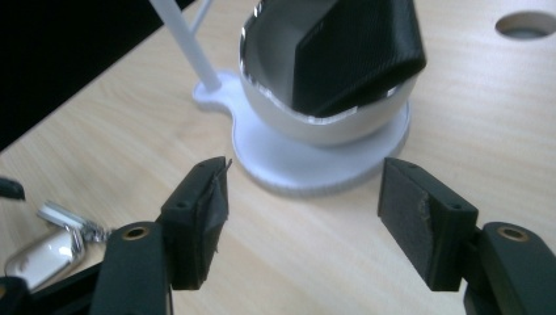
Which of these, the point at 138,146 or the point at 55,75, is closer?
the point at 138,146

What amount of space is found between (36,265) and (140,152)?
0.470 ft

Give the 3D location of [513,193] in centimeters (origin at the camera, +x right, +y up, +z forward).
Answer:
(16.7, -2.6, 20.1)

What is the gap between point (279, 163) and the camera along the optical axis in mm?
251

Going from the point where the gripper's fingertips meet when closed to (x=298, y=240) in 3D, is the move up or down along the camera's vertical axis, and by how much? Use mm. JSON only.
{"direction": "down", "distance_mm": 57}

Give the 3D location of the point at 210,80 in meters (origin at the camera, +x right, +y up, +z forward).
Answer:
(-0.080, 0.091, 0.338)

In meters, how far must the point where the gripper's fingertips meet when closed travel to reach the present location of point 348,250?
0.116

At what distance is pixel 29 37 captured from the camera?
1.899ft

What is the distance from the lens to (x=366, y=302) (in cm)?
18.1

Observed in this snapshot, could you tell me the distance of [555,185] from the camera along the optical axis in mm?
196

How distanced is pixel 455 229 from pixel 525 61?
0.974 ft

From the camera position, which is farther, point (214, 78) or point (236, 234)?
point (214, 78)

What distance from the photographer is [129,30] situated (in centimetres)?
76.1

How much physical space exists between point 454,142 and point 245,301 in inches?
8.28

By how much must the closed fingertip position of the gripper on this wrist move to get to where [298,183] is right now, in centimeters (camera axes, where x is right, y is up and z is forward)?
(0.9, -1.5, 12.7)

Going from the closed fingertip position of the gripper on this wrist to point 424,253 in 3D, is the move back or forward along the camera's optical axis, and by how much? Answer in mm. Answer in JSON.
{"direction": "back", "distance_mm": 35}

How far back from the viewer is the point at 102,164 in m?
0.346

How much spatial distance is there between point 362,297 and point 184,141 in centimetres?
24.1

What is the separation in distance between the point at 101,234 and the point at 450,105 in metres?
0.354

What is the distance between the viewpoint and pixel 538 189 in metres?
0.197

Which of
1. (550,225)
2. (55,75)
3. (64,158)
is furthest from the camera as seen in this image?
(55,75)

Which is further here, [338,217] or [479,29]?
[479,29]

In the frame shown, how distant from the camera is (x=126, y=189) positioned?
0.308 m

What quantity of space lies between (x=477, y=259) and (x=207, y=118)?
30.5 centimetres

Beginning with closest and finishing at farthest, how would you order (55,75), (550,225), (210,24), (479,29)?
1. (550,225)
2. (479,29)
3. (210,24)
4. (55,75)

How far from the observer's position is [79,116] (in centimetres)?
43.3

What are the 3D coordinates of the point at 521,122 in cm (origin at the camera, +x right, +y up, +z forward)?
(20.0, 2.8, 23.2)
